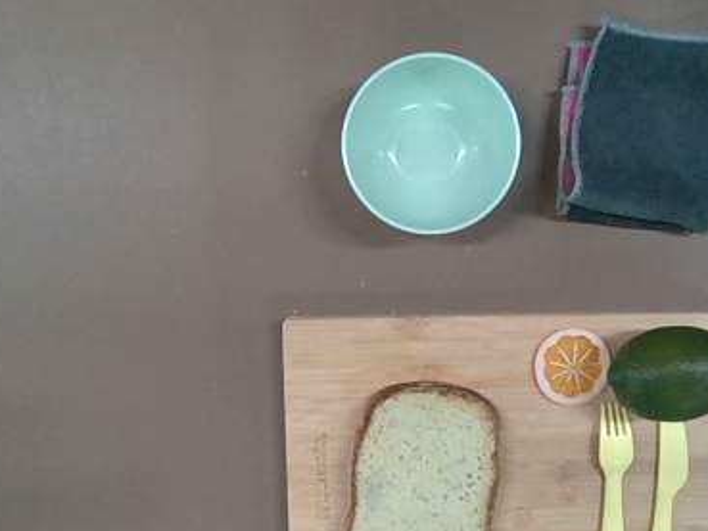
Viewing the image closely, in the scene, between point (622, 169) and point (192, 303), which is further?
point (192, 303)

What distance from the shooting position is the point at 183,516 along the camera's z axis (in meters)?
0.577

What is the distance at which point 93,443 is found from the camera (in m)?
0.575

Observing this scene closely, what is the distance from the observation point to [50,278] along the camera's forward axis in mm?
568

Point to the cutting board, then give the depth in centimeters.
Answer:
(503, 466), 55.5 centimeters

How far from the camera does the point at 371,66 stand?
55.0 centimetres

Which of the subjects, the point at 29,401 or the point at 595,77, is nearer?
the point at 595,77

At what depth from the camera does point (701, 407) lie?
0.484m

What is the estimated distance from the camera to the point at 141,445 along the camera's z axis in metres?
0.574

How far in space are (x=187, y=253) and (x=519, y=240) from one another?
0.249 metres

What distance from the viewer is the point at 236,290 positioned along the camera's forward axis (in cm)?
56.4

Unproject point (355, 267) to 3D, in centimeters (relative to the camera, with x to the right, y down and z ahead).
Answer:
(0.2, 0.2, 56.0)

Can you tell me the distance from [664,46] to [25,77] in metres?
0.464

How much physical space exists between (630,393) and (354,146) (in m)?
0.256

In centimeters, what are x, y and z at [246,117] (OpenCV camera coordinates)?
(-7.9, -10.8, 55.5)

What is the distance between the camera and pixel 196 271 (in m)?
0.564

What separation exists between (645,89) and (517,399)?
243 mm
